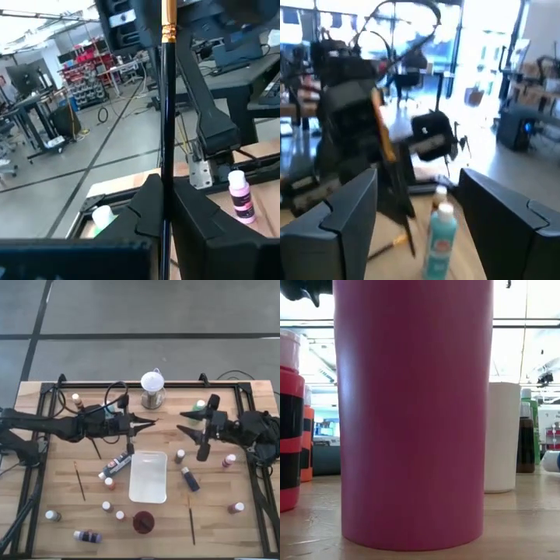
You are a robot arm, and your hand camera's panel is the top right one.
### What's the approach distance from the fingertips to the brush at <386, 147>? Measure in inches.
5 in

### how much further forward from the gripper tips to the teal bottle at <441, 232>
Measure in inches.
10 in

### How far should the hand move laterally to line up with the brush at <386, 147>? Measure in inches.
left 1 in

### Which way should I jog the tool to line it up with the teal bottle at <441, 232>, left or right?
right

